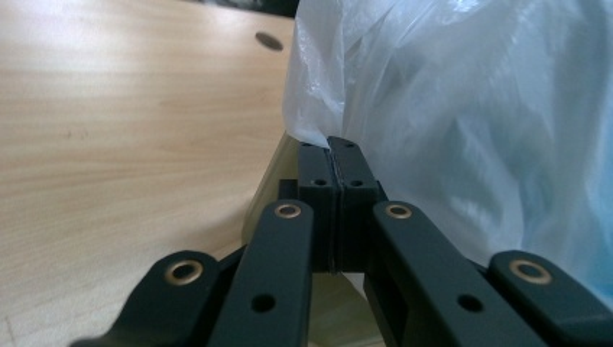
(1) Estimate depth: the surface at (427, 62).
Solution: I'd estimate 13cm.
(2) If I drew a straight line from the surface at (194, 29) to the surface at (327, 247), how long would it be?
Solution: That's roughly 42cm.
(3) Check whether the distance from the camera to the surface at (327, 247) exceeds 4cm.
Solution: Yep
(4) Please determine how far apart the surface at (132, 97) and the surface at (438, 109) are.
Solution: I get 28cm.
